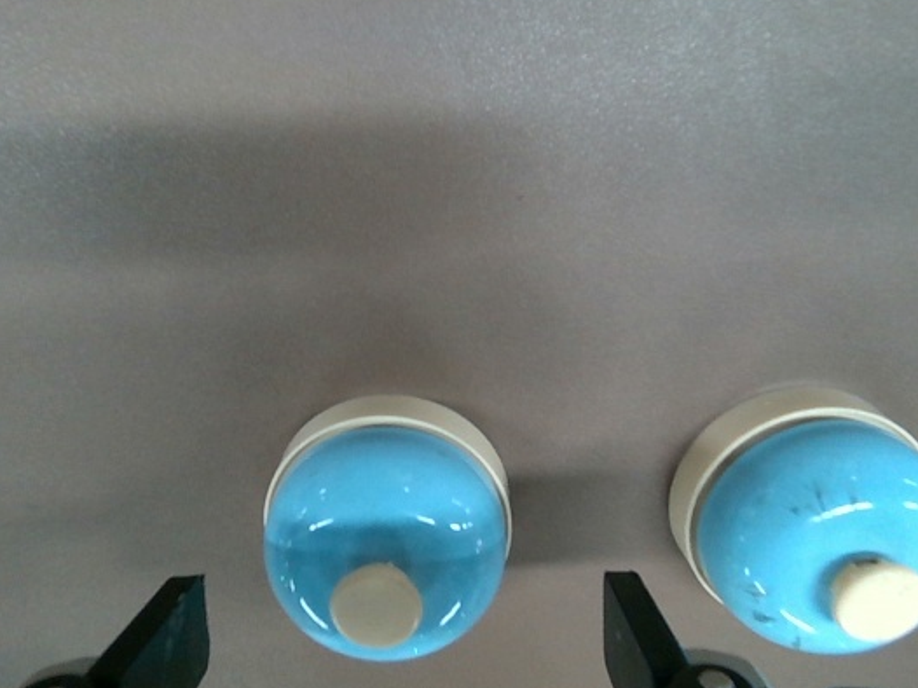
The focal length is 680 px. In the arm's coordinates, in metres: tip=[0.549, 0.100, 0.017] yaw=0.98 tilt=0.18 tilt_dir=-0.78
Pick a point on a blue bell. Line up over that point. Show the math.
Blue bell: pixel (388, 550)
Where the gripper would land: (404, 585)
Gap right in the image ≈ -0.001 m
Gap up in the image ≈ 0.022 m
Image right, in the arm's axes = (cos(yaw), sin(yaw)) = (cos(0.98), sin(0.98)) = (0.557, 0.830)
Image up, in the arm's axes = (-sin(yaw), cos(yaw)) = (-0.830, 0.557)
Move = gap right × image right + gap up × image up = -0.001 × (0.557, 0.830) + 0.022 × (-0.830, 0.557) = (-0.019, 0.011) m
New position = tip + move = (0.549, 0.100) + (-0.019, 0.011) = (0.530, 0.111) m
Length of the move = √((-0.019)² + 0.011²) = 0.022 m
Lined up already (within 0.02 m)? 0.022 ≥ 0.02, so no
